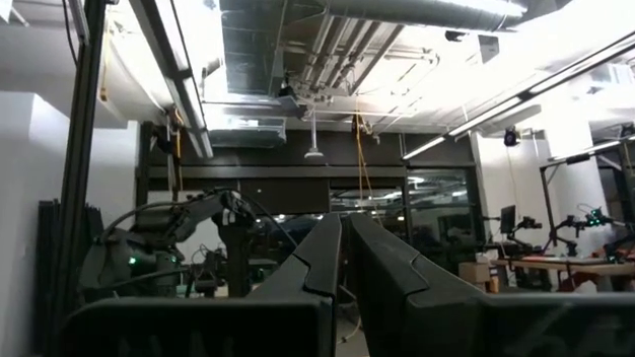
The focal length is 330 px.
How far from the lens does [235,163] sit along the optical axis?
501.5cm

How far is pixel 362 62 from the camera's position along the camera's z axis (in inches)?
136.91

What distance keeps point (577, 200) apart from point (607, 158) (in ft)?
2.80

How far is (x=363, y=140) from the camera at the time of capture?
5.37 meters

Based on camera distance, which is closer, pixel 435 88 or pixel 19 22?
pixel 19 22

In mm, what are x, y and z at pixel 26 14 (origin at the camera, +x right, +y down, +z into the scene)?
(-2321, -1309, 2594)

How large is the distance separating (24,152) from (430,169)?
5245mm

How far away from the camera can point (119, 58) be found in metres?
3.20

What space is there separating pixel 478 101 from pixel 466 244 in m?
2.29

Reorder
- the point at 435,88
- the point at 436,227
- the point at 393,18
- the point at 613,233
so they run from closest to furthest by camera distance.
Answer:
the point at 393,18
the point at 613,233
the point at 435,88
the point at 436,227

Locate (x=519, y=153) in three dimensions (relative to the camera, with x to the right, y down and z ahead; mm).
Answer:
(3195, -394, 5136)

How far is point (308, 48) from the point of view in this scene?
3130 millimetres

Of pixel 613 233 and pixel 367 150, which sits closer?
pixel 613 233

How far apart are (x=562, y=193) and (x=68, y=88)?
5674mm

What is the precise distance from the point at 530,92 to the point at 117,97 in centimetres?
462.5

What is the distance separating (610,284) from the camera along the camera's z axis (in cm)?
266.9

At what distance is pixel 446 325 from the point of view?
0.05m

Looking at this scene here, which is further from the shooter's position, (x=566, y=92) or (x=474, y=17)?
(x=566, y=92)

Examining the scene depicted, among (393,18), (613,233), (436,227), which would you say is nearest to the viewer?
(393,18)

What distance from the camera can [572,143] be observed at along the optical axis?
4493mm

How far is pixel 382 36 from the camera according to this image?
9.991 ft

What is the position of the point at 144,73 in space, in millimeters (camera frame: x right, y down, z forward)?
(-1843, -1120, 3474)

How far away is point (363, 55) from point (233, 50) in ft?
4.37
